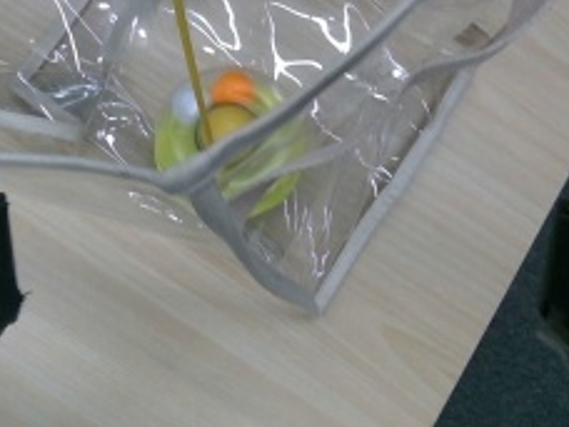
Of the two, pixel (507, 358) and pixel (148, 86), the one nearest the camera is pixel (148, 86).
From where the picture was taken, pixel (465, 303) is about thirty-seven centimetres away.
The camera sees pixel (8, 121) at a depth of twenty-nine centimetres.
